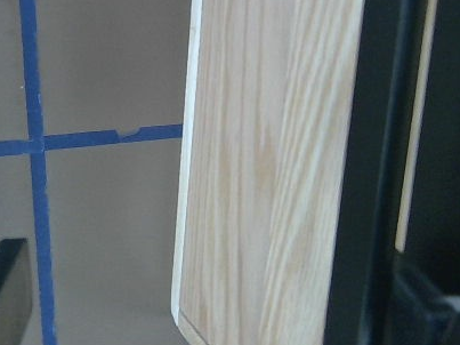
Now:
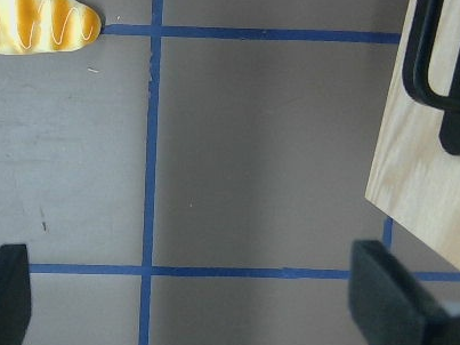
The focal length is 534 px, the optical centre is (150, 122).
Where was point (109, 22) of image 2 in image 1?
out of view
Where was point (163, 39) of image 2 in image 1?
out of view
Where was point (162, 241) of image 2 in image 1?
out of view
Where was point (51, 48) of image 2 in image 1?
out of view
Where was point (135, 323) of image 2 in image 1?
out of view
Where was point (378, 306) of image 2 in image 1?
on the gripper
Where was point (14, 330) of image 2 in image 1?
on the gripper
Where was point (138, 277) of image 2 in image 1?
out of view
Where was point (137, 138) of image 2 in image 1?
out of view
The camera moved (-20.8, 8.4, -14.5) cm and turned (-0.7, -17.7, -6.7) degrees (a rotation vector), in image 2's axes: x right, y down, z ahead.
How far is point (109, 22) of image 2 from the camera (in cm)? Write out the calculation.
Same point in image 1: out of view, so can't triangulate
Depth by eye ≈ 48.3 cm
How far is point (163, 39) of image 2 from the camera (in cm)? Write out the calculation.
Same point in image 1: out of view, so can't triangulate
Depth by eye ≈ 48.7 cm
